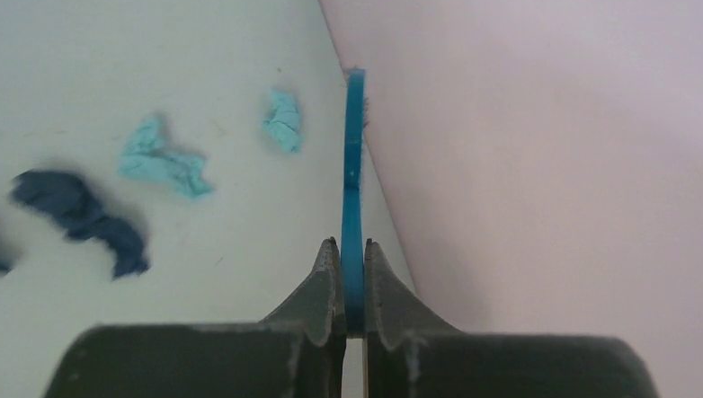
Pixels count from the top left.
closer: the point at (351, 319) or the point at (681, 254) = point at (351, 319)
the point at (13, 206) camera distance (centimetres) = 24
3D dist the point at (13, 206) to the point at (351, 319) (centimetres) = 26
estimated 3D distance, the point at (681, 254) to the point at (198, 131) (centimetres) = 44
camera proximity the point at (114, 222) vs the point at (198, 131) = point at (114, 222)
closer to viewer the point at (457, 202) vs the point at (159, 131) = point at (159, 131)
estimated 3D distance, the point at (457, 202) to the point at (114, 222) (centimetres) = 35
